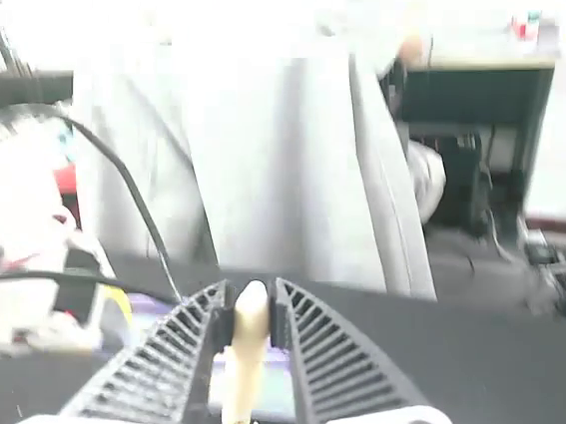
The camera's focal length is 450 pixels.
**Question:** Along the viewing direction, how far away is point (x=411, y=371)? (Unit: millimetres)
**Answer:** 402 mm

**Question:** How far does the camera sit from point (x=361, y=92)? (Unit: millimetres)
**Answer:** 615 mm

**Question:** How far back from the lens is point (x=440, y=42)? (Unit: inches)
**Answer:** 55 in

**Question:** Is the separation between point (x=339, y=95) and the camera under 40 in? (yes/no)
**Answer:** yes

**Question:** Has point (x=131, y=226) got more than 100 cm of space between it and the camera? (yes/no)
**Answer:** no

